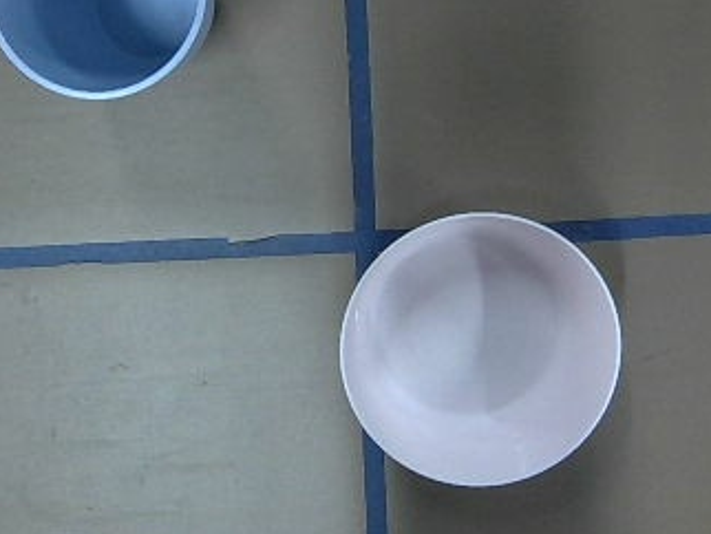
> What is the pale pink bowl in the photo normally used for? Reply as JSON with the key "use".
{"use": "holding food"}
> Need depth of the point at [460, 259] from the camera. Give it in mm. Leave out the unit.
475
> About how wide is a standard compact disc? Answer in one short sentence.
A standard compact disc is about 12 centimetres wide.
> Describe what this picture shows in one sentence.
A pale pink bowl and part of a blue round container sit on a brownish surface marked with crossing strips of blue tape.
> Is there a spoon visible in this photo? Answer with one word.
No
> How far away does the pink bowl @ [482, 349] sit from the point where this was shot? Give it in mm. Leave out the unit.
485
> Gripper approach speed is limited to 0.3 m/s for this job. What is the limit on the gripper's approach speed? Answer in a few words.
0.3 m/s
